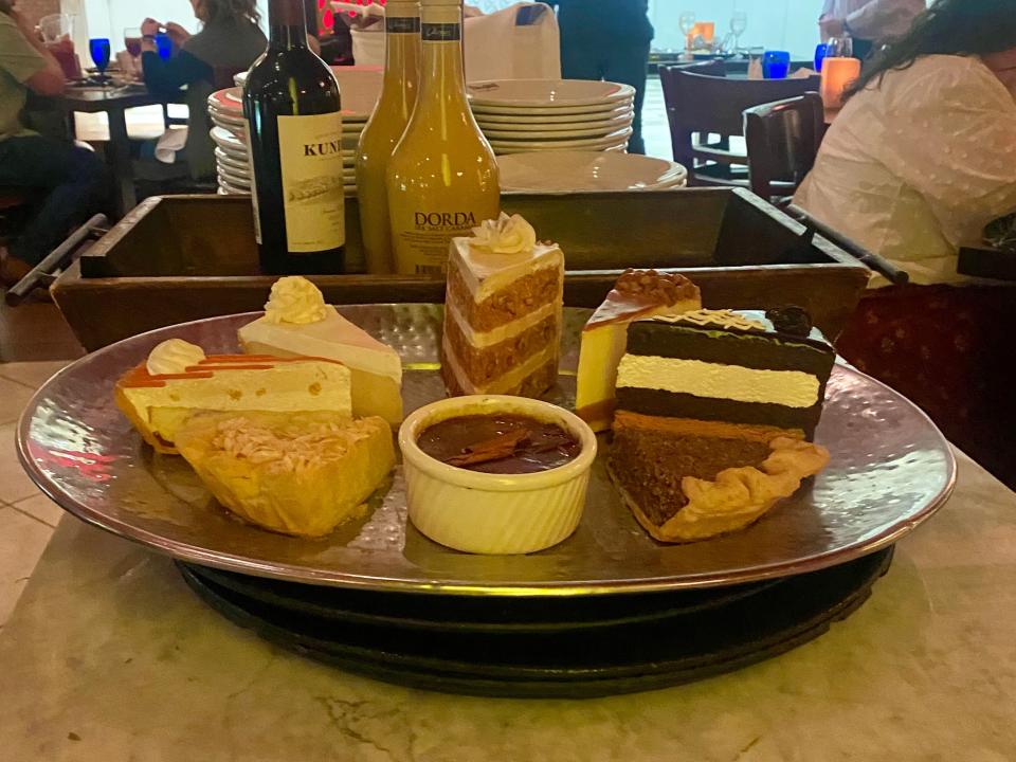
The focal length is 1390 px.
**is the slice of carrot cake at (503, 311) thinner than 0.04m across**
no

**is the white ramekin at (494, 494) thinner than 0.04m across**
no

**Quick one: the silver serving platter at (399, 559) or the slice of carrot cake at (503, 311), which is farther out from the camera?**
the slice of carrot cake

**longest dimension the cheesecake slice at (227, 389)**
roughly 12.7cm

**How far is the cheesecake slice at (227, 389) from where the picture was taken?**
roughly 75.1cm

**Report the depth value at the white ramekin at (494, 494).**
roughly 67.5cm

